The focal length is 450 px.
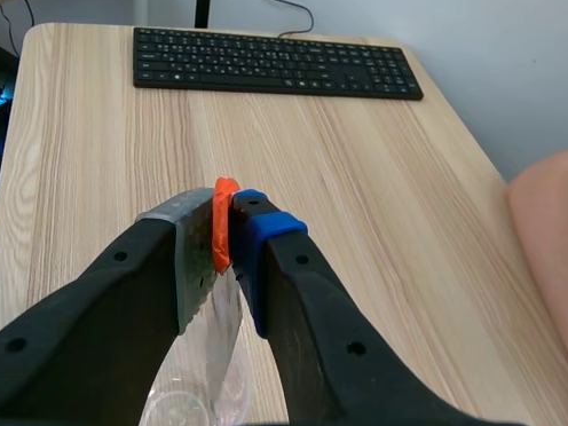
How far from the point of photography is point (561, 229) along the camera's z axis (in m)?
0.471

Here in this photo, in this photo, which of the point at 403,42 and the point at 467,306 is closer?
the point at 467,306

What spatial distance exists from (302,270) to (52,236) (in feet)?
1.258

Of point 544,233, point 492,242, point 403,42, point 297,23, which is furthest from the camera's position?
point 297,23

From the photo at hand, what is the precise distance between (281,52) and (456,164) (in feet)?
0.949

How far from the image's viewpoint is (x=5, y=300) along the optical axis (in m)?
0.359

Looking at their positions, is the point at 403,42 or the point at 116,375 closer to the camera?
the point at 116,375

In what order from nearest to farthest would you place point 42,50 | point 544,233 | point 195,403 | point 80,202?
1. point 195,403
2. point 80,202
3. point 544,233
4. point 42,50

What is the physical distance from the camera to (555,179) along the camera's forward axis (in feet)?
1.632

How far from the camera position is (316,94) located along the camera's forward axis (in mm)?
619

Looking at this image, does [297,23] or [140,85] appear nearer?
[140,85]

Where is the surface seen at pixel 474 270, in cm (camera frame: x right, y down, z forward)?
(20.3, 6.1, 48.6)

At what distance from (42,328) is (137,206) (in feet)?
1.298

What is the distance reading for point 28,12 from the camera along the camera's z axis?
96.9 cm

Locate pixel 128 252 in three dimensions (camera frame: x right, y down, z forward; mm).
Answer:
(-31, 8, 89)

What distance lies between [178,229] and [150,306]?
19 millimetres

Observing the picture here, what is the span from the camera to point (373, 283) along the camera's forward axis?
44.9 cm

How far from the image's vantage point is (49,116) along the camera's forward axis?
49.2 centimetres

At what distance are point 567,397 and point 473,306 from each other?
10.7 centimetres

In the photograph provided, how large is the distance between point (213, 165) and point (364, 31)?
1.431ft

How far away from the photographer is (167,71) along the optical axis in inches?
22.30

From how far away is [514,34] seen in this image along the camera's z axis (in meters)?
0.660

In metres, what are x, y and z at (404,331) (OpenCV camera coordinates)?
(0.112, 0.110, 0.423)
